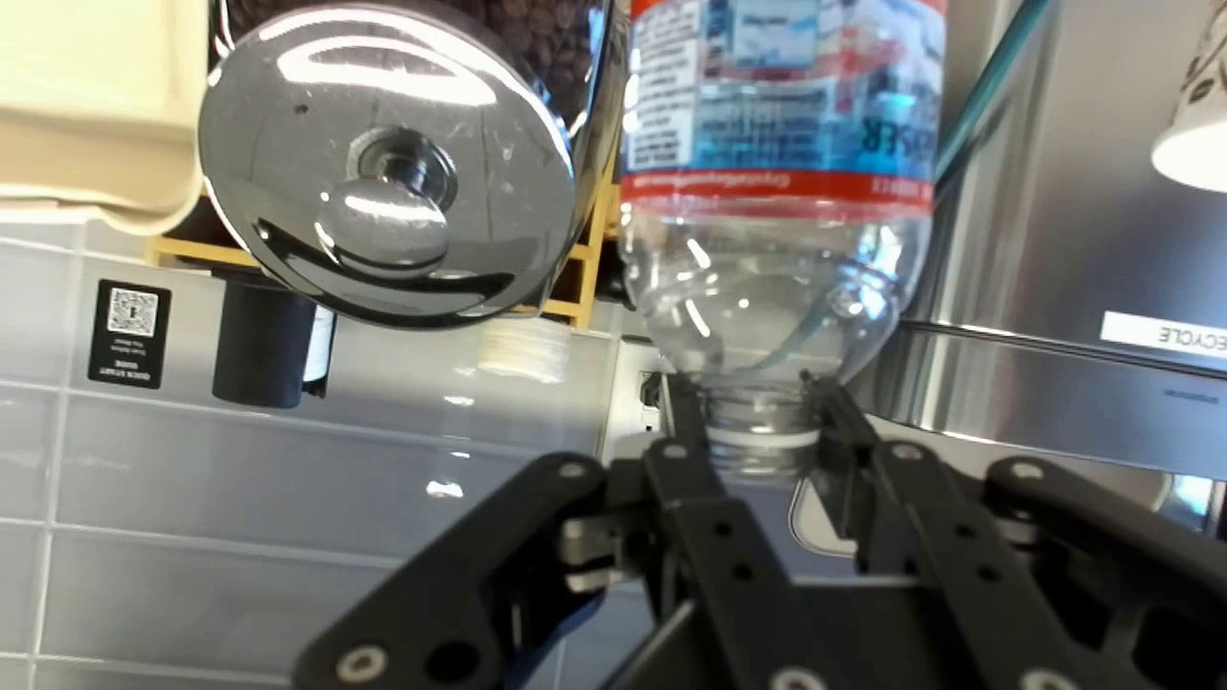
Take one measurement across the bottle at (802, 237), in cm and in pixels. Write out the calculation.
True size ≈ 6.3 cm
Endpoints: (621, 231), (927, 242)
Size in the image = √((927 − 621)² + (242 − 231)²) = 306 px
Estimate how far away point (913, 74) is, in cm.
13.0
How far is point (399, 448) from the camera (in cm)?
54.8
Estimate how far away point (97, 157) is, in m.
0.271
